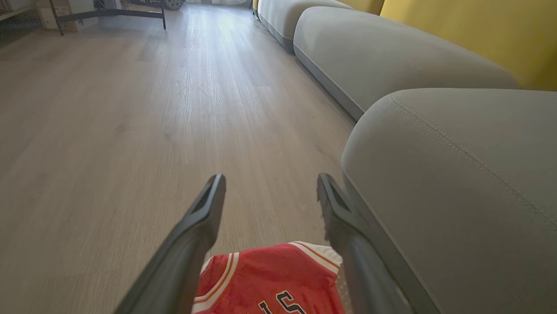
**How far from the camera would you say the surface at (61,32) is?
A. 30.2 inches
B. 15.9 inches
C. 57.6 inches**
C

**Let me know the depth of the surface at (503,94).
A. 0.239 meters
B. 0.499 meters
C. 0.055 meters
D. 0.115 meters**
B

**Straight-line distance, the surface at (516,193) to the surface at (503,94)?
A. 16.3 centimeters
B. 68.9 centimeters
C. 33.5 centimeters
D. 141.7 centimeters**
C

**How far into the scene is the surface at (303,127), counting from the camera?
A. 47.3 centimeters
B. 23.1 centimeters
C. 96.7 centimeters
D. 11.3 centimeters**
C

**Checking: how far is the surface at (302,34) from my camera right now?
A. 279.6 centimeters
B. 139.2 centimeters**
B

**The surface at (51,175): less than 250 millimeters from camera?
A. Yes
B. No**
B

